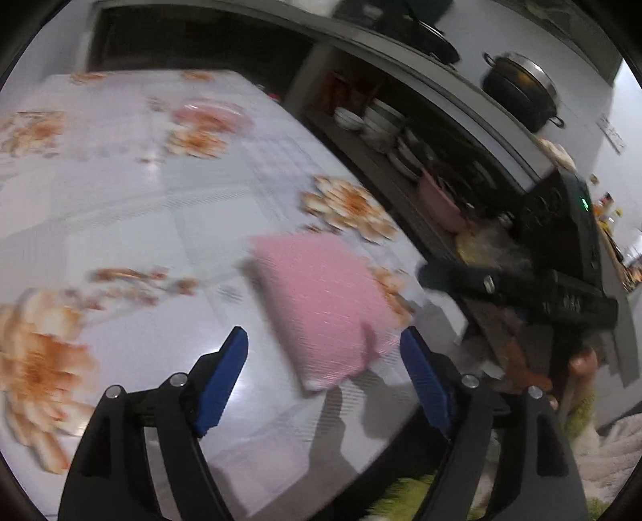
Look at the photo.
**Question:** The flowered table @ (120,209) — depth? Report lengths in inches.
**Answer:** ~5.6 in

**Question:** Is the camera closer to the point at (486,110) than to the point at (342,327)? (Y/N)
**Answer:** N

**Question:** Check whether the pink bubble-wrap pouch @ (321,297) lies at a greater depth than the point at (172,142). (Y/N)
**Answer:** N

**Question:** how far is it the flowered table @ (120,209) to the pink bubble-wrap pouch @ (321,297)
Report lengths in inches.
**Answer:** ~6.6 in

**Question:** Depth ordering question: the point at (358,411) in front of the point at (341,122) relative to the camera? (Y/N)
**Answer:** Y

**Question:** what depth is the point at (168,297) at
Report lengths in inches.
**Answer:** ~5.1 in

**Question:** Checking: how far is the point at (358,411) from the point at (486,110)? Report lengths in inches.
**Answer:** ~25.9 in

